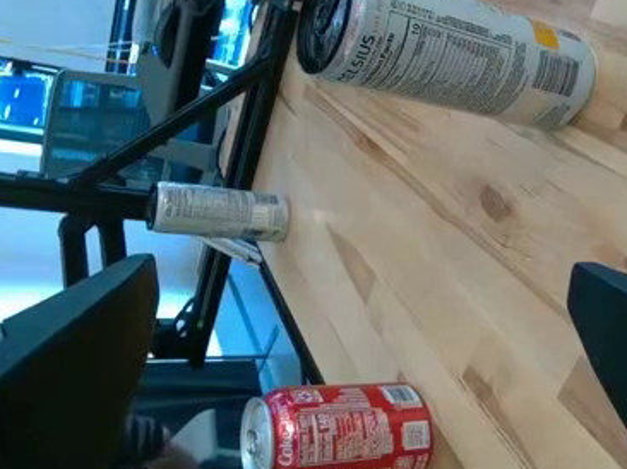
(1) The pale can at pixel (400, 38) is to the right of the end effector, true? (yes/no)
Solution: Yes.
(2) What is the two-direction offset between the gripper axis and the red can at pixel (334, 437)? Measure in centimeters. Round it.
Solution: Roughly 0 cm left and 21 cm down.
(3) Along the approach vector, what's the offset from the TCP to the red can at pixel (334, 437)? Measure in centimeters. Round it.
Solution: About 17 cm.
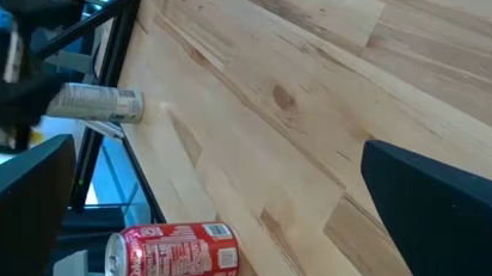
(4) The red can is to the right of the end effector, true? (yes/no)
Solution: No.
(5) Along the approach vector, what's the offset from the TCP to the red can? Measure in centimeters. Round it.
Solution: About 17 cm.
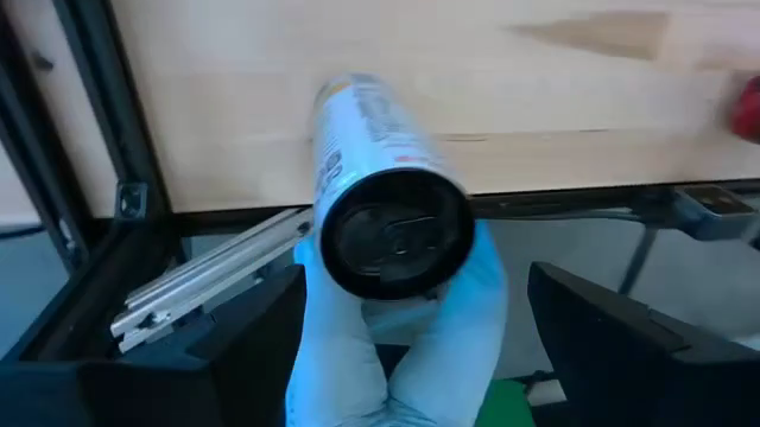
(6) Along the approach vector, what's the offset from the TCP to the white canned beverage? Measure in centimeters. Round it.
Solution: About 3 cm.
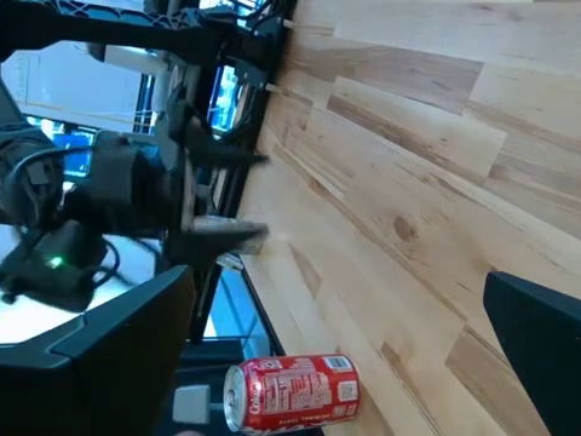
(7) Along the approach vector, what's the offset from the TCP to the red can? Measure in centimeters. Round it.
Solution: About 17 cm.
